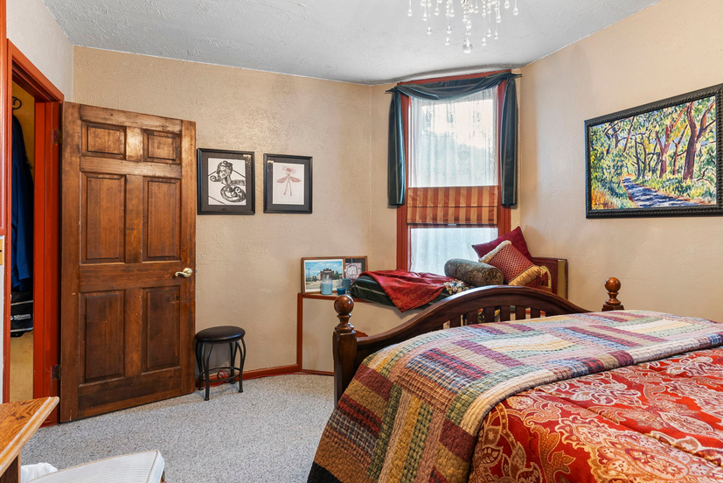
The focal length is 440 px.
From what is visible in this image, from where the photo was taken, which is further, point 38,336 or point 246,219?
point 246,219

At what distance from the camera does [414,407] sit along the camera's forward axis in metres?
1.24

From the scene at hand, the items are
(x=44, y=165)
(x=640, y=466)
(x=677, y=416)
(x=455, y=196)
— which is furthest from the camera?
(x=455, y=196)

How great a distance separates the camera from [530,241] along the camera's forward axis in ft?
11.7

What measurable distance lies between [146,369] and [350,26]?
112 inches

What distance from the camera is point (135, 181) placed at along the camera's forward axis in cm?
324

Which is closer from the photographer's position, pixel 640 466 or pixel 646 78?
pixel 640 466

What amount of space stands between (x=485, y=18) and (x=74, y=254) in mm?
3154

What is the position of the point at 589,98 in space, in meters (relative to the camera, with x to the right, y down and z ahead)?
(1.63, -1.02, 2.97)

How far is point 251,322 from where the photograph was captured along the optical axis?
12.7 feet

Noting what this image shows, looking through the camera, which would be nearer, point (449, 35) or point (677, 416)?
point (677, 416)

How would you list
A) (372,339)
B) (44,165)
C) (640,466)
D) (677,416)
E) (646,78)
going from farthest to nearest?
(44,165) → (646,78) → (372,339) → (677,416) → (640,466)

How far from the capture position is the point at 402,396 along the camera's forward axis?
1.30 metres

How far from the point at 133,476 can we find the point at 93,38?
3.10m

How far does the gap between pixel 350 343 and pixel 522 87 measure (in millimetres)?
2919

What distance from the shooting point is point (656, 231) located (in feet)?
8.41

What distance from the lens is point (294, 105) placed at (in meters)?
3.94

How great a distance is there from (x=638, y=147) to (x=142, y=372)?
373cm

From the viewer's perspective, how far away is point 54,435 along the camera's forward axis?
287cm

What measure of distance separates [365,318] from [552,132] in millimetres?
2099

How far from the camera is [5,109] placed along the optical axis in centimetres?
210

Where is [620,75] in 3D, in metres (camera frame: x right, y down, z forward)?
(1.71, -1.09, 2.74)

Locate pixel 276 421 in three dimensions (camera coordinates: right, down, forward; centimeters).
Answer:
(-55, 118, 298)
